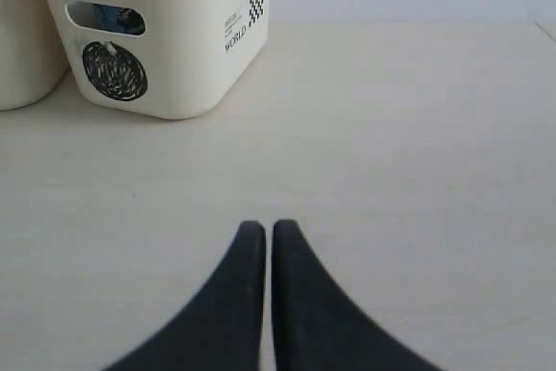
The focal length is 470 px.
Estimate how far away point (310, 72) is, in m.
0.549
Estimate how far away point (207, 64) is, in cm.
44.2
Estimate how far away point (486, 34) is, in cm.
62.8
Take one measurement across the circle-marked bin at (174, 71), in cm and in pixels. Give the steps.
Real size ≈ 23.0 cm
Opposite edges: (55, 17), (267, 17)
Size in pixels = 267 − 55 = 212 px
